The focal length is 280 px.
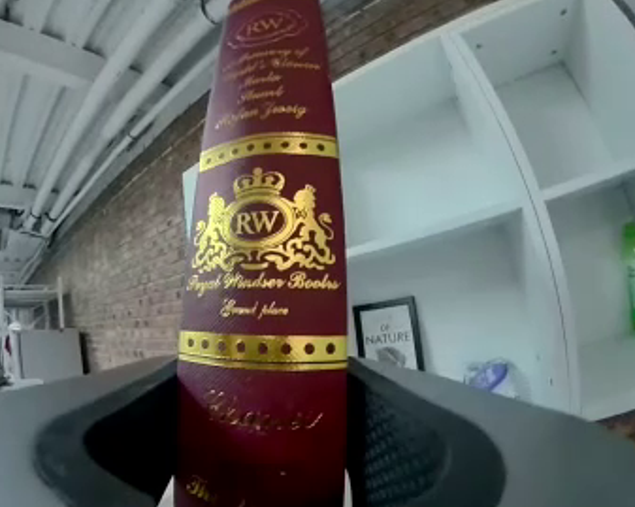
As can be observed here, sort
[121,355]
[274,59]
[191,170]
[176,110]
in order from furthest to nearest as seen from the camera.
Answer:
1. [121,355]
2. [176,110]
3. [191,170]
4. [274,59]

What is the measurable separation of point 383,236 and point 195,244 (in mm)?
653

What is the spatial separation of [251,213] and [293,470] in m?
0.073

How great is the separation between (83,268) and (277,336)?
9.090 ft

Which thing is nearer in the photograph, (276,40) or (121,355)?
(276,40)

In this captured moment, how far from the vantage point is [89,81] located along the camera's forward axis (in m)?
0.991

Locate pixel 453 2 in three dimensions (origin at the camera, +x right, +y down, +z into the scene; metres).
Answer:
(0.447, -0.735, 0.651)

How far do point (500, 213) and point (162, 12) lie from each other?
1137 mm

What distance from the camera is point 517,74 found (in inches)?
20.30

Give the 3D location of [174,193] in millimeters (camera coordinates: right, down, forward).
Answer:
(-714, -297, 1281)

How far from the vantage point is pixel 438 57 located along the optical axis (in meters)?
0.459

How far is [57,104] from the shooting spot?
1.218 m

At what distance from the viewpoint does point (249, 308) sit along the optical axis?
7.2cm

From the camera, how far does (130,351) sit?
4.881ft

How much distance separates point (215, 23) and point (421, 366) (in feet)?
4.124

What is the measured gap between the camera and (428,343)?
650 mm

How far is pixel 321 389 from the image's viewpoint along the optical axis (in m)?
0.075

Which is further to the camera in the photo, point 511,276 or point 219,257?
point 511,276

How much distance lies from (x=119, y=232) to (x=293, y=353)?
6.607 feet

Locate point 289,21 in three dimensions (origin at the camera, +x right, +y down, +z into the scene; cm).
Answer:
(-0.9, -9.6, 9.6)

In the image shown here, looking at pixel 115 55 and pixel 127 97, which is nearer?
pixel 115 55

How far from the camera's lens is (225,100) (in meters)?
0.090

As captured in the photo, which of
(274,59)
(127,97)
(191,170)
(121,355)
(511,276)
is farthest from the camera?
(121,355)
